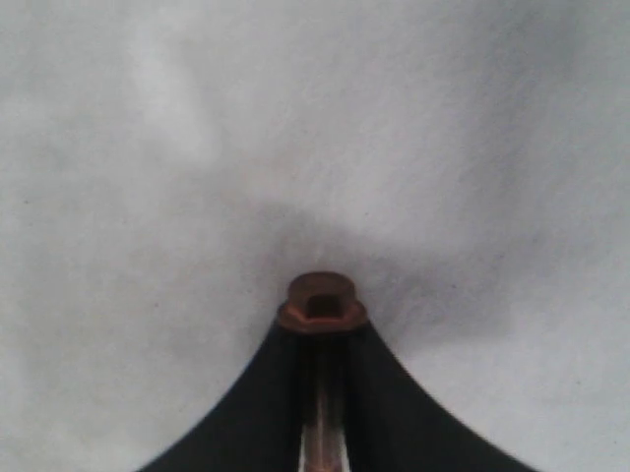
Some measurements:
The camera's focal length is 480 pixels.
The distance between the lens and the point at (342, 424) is 0.109 m.
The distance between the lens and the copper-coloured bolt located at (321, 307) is 0.109 m.
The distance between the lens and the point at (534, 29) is 0.116 m.
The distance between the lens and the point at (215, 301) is 0.121 m.
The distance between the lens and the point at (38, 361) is 0.120 m.
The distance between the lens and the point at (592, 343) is 0.130 m.
